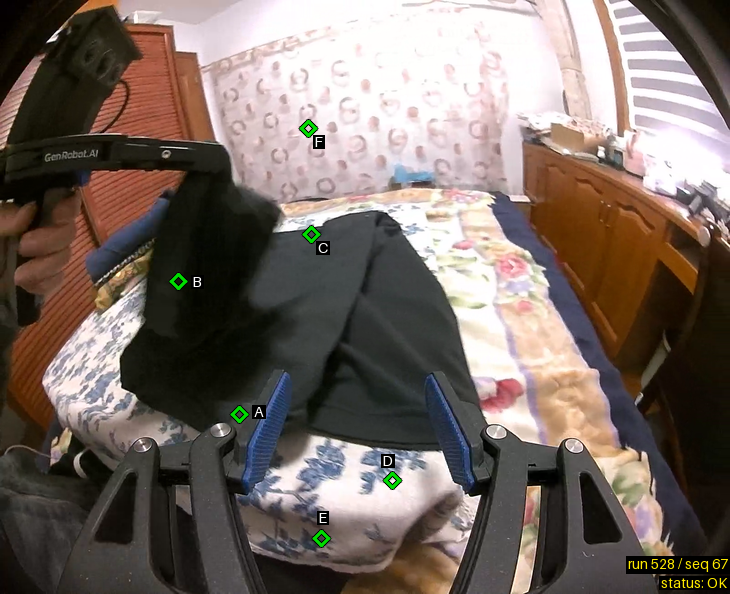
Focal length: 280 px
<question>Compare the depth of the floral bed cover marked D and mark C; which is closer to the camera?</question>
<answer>I'd say the floral bed cover marked D.</answer>
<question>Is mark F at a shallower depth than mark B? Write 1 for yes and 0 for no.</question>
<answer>0</answer>
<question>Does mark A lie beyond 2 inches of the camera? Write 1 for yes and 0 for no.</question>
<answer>1</answer>
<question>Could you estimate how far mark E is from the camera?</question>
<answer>It's about 4.5 inches away.</answer>
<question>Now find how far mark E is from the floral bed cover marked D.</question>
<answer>2.2 inches</answer>
